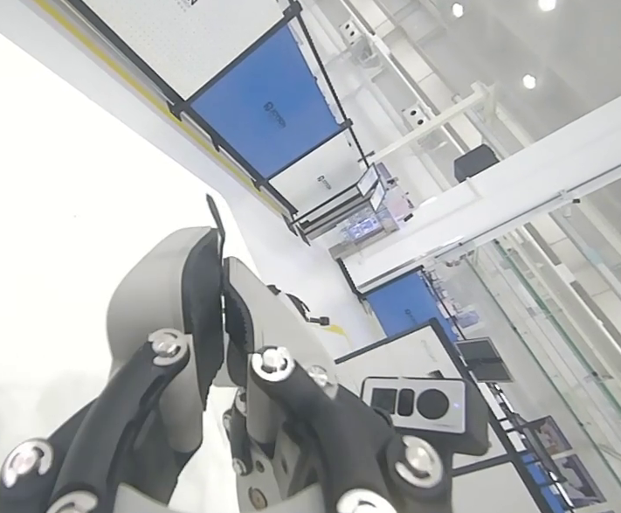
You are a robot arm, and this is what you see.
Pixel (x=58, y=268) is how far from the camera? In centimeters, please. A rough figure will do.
Depth: 28 cm.
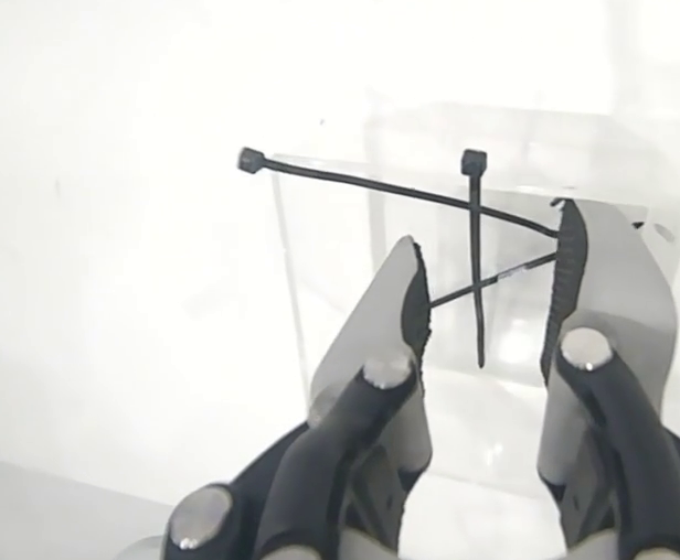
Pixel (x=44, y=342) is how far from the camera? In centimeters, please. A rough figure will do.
Depth: 28 cm.
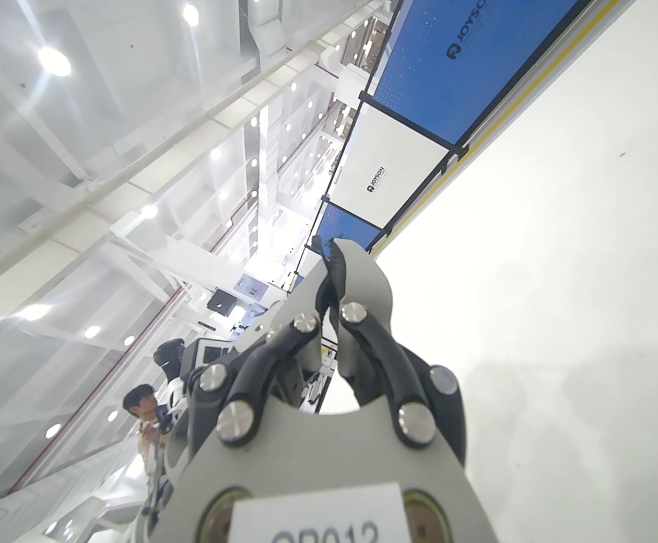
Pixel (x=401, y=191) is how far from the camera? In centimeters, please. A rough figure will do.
Depth: 275 cm.
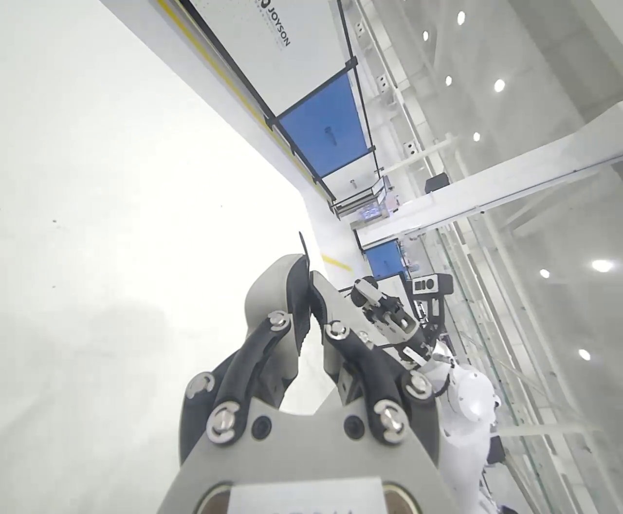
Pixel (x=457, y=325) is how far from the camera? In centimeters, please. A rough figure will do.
Depth: 471 cm.
